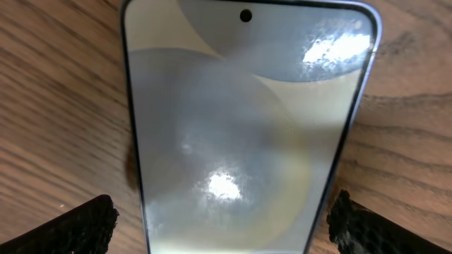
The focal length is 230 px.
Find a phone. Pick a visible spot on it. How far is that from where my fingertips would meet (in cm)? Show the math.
Where the fingertips would meet: pixel (224, 208), depth ≈ 9.5 cm
Phone: pixel (247, 69), depth ≈ 7.2 cm
Ahead = object depth − fingertip depth = 7.2 − 9.5 = -2.3 cm
Right of the fingertips ≈ 0.8 cm
Down from the fingertips ≈ -5.2 cm
Distance = √(ahead² + right² + down²) = √((-2.3)² + 0.8² + (-5.2)²) = 5.7 cm
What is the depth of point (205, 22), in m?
0.069
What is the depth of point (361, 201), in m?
0.099
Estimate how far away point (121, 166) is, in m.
0.100
